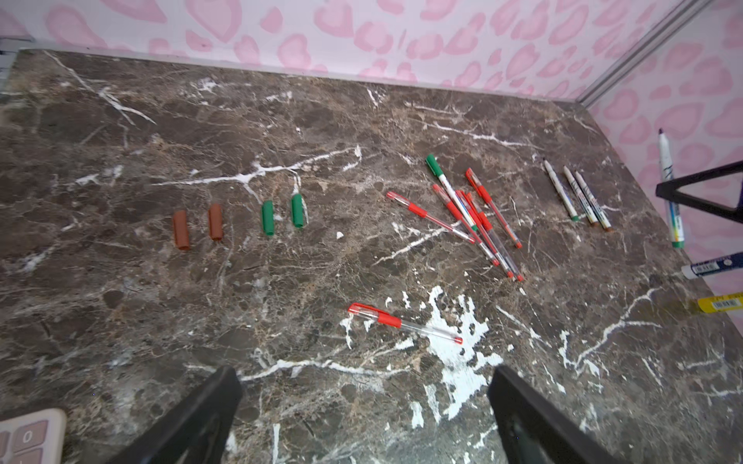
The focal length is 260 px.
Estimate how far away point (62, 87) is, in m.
0.326
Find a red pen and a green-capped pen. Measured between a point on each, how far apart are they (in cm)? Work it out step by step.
Red pen: pixel (370, 313), depth ≈ 30.8 cm
Green-capped pen: pixel (432, 163), depth ≈ 43.8 cm
Gap across the image ≈ 22.6 cm
Depth gap = 43.8 - 30.8 = 13.0 cm
Distance = √(gap across the image² + depth gap²) = √(22.6² + 13.0²) = 26.1 cm
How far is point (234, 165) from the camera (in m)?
0.347
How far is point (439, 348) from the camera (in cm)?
32.2
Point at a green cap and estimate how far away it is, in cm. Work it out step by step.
Position in the image: (267, 210)
Opposite edges: (267, 200), (268, 235)
Apparent size = √((268 - 267)² + (235 - 200)²) = 35 px
True size ≈ 4.2 cm
Depth = focal length × true size / apparent size = 260 × 4.2 / 35 = 31.2 cm
